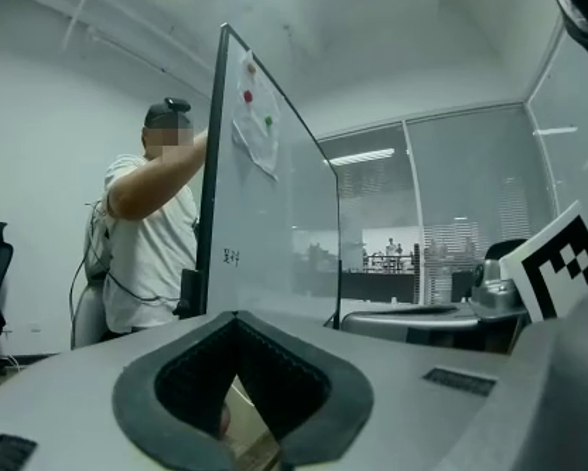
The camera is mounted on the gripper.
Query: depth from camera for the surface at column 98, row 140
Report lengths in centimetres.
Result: 126.2 cm
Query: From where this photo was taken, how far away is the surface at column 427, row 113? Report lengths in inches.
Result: 67.6 in
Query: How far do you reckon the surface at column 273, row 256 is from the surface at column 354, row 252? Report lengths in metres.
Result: 1.626 m
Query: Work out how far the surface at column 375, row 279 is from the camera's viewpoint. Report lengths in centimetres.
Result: 195.2 cm
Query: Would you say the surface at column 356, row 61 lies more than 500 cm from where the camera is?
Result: Nope
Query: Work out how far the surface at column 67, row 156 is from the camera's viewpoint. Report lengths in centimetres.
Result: 102.9 cm
